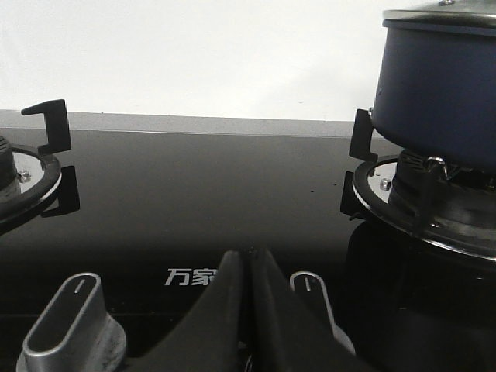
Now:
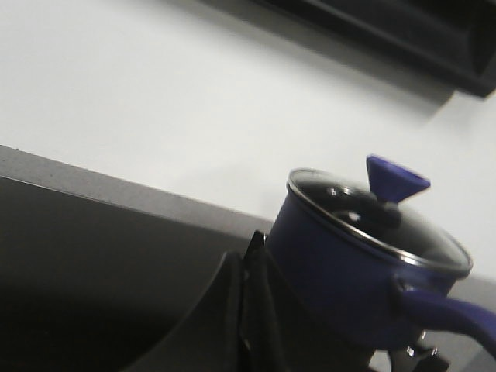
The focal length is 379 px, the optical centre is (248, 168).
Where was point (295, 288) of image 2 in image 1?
[429, 129]
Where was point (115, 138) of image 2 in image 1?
[186, 76]
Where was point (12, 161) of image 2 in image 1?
[101, 121]
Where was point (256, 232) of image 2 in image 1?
[358, 110]
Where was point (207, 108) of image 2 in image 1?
[267, 14]
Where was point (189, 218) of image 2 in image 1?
[281, 133]
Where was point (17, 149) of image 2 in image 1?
[102, 112]
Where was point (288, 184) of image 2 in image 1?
[387, 19]
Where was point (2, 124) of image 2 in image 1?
[82, 92]
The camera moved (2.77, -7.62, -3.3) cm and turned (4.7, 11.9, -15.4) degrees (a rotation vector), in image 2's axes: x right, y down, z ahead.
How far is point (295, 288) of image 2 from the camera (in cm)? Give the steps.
Same point in image 1: (429, 129)
Lens distortion: small
With the camera's turn undone = (429, 129) rotated by (-4.7, -11.9, 15.4) degrees = (340, 197)
Parallax in y = 197 - 288 = -91 px
Pixels from centre = 197 - 168 = 29 px
Depth = (focal length * move down - pixels from centre * move ahead) / parallax = (379 * (-7.62) - 29 * (-3.3)) / (-91) = (-2887.98 - (-95.7)) / (-91) = -2792.28 / (-91) = 30.7 cm
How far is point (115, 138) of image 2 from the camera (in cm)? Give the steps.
Same point in image 1: (186, 76)
Lens distortion: small
With the camera's turn undone = (186, 76) rotated by (-4.7, -11.9, 15.4) degrees = (128, 80)
Parallax in y = 80 - 138 = -58 px
Pixels from centre = 80 - 168 = -88 px
Depth = (focal length * move down - pixels from centre * move ahead) / parallax = (379 * (-7.62) - (-88) * (-3.3)) / (-58) = (-2887.98 - 290.4) / (-58) = -3178.38 / (-58) = 54.8 cm
